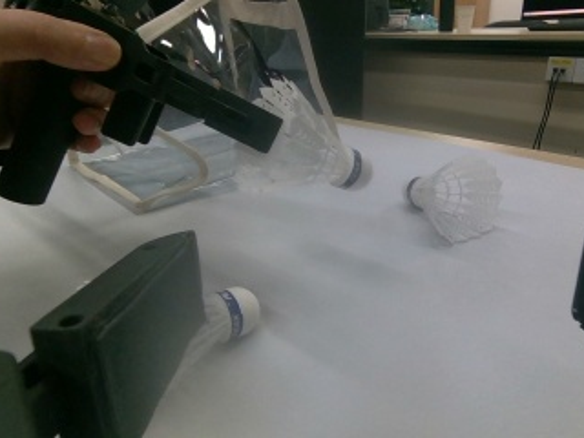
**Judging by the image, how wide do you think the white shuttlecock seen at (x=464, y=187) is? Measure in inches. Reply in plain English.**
roughly 2.5 inches

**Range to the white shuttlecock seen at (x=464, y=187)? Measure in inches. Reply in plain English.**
I'd say 11.8 inches.

